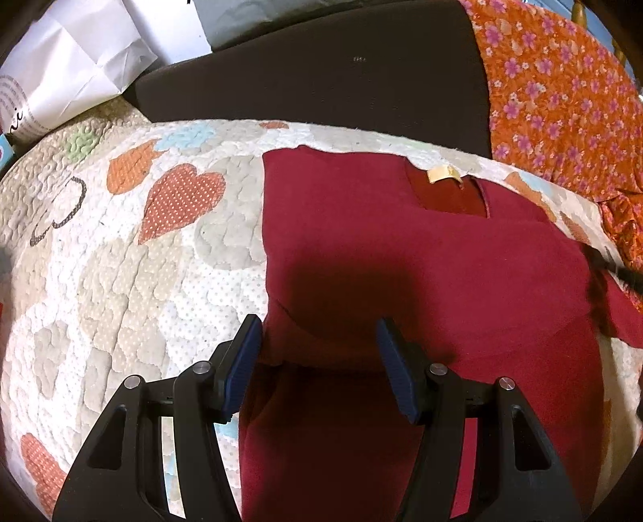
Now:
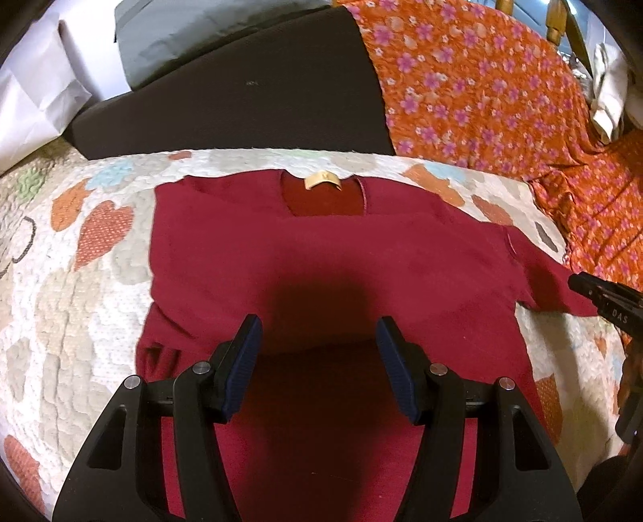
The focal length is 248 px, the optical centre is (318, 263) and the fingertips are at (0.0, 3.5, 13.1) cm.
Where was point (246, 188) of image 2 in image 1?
[368, 170]
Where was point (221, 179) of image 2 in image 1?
[339, 155]
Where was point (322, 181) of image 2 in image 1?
[448, 176]
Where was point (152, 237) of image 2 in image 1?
[264, 211]
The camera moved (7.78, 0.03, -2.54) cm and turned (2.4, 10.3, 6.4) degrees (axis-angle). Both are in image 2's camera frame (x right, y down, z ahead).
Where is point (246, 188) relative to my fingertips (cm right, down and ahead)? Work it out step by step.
Same point in image 1: (368, 170)
Lens distortion: too large to triangulate
Depth ≈ 25.2 cm
Right of the camera ≈ -7.8 cm
Down from the camera ≈ -8.2 cm
From the fingertips = (right, down, depth) − fingertips = (-7.8, -8.2, 25.2) − (0.0, 3.5, 13.1) = (-7.8, -11.7, 12.1) cm
Would closing now pinch that exact spot? no
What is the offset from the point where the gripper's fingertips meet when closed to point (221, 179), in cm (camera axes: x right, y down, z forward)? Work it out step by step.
Same point in image 1: (339, 155)
Lens distortion: too large to triangulate
Depth ≈ 25.2 cm
Right of the camera ≈ -10.8 cm
Down from the camera ≈ -9.4 cm
From the fingertips = (right, down, depth) − fingertips = (-10.8, -9.4, 25.2) − (0.0, 3.5, 13.1) = (-10.8, -12.9, 12.1) cm
Would closing now pinch that exact spot? no
